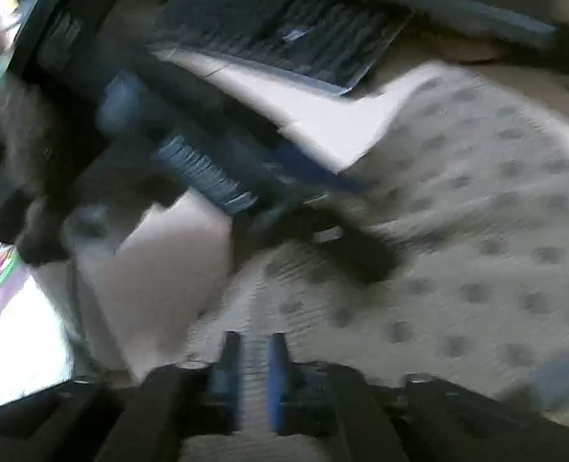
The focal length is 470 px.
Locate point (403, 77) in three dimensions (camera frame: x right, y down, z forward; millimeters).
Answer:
(127, -162, 473)

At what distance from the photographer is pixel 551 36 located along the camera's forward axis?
28.3cm

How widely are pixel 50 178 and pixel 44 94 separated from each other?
0.036 m

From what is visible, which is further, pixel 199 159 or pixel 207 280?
pixel 207 280

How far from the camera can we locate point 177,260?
0.341m

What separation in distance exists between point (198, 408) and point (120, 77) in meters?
0.119

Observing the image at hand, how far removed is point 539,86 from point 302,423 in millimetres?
468

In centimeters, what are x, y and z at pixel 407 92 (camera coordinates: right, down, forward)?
(12.5, -13.9, 45.1)

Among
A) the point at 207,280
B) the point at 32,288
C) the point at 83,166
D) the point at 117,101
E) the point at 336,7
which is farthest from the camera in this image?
the point at 32,288

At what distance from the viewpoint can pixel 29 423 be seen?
68 mm

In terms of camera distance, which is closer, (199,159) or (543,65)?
(199,159)

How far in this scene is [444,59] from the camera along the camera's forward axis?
1.603 feet

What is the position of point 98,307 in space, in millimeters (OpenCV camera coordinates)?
(-136, 56, 326)

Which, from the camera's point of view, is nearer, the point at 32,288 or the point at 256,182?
the point at 256,182

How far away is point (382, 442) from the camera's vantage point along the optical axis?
0.067 meters

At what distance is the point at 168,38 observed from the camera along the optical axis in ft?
2.099

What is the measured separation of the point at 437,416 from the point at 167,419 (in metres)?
0.046

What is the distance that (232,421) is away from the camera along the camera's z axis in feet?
0.296

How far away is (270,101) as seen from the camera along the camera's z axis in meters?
0.480

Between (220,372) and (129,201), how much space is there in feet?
0.392

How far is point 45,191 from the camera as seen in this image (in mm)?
186

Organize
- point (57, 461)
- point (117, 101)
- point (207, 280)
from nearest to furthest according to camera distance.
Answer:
point (57, 461)
point (117, 101)
point (207, 280)

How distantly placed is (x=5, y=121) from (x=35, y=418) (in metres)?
0.149
